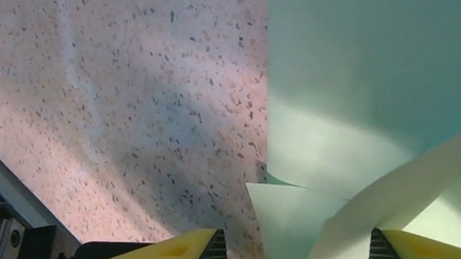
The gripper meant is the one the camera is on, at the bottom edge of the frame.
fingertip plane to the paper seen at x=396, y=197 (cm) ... 1.3
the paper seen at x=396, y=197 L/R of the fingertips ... right
